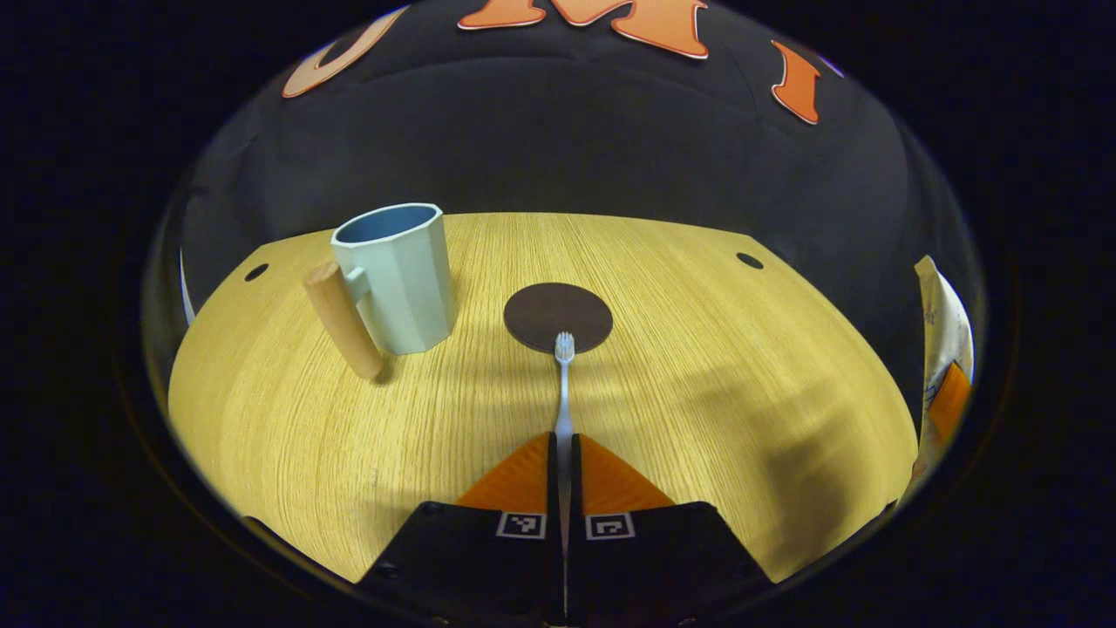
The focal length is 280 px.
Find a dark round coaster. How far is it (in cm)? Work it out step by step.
Location: (552, 308)
Endpoints: (504, 317), (612, 317)
Span in the image = 612 − 504 = 108 px
Actual span ≈ 9.6 cm
Distance = focal length × actual span ÷ span in the image = 280 × 9.6 ÷ 108 = 24.9 cm
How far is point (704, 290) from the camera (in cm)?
30.5
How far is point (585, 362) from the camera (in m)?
0.208
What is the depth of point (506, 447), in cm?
15.0
